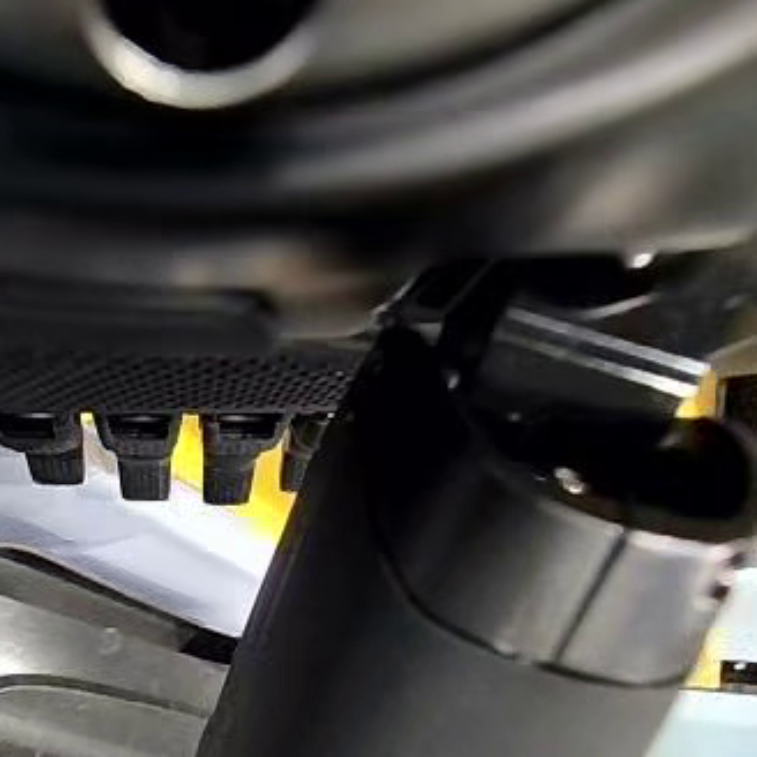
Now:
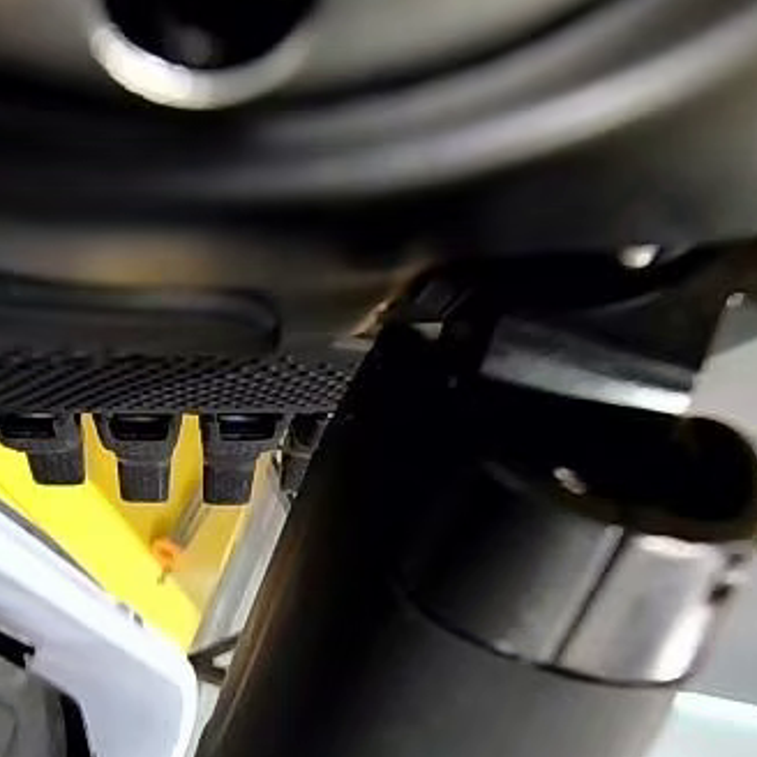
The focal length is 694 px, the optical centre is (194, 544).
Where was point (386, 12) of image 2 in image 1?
on the gripper
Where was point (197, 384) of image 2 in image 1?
on the gripper
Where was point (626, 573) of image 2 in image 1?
on the gripper
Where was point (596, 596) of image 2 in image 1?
on the gripper
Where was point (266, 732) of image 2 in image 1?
on the gripper
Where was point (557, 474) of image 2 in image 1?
on the gripper
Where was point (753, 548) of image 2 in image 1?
on the gripper
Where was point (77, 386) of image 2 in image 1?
on the gripper
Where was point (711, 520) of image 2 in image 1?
on the gripper
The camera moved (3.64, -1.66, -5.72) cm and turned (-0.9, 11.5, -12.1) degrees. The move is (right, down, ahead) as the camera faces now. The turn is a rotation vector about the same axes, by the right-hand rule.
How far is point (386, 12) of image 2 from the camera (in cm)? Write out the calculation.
In image 1: it moves with the camera, so can't triangulate
Estimated depth ≈ 3.9 cm
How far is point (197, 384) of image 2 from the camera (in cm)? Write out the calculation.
In image 1: it moves with the camera, so can't triangulate
Estimated depth ≈ 9.4 cm
